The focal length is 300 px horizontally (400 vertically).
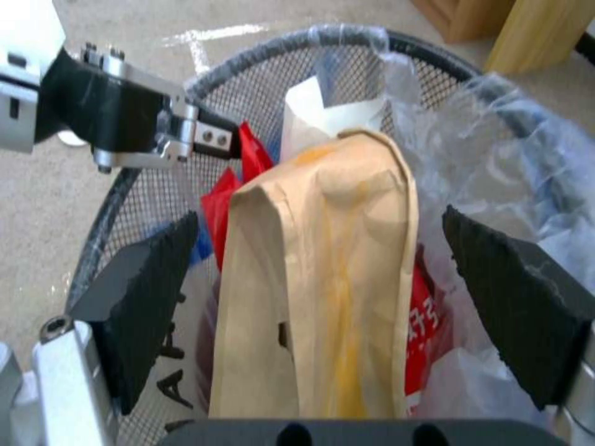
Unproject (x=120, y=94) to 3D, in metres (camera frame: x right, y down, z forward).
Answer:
(-0.090, -0.049, 0.151)

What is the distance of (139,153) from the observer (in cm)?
17.1

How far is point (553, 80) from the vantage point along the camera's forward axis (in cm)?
106.0

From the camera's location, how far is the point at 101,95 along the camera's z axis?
149 mm

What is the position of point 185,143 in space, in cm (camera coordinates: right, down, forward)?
(-7.1, -3.8, 18.8)

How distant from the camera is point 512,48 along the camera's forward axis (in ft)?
3.149

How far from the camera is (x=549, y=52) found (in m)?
1.046

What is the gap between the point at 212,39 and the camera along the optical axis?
0.945 m

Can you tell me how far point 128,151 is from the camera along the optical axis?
0.165 metres

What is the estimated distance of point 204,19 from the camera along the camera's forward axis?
3.302ft

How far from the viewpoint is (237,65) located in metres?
0.224

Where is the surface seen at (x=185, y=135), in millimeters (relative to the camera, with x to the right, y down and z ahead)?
(-71, -42, 188)
